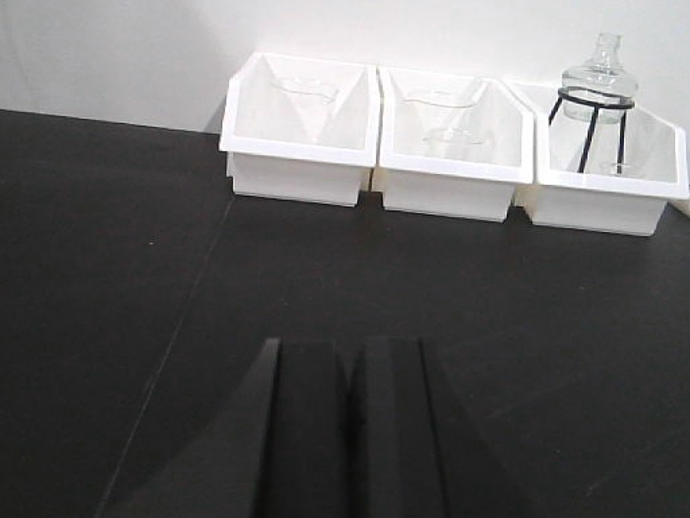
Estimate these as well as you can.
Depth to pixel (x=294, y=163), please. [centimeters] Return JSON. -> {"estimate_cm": 66.4}
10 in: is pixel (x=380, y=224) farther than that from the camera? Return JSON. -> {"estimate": true}
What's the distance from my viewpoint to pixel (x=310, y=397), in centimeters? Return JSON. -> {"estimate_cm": 9.9}
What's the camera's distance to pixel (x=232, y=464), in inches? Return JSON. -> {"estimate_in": 3.2}
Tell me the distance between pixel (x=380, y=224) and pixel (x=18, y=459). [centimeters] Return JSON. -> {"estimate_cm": 39.5}
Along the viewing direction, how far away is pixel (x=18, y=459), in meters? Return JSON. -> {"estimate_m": 0.342}
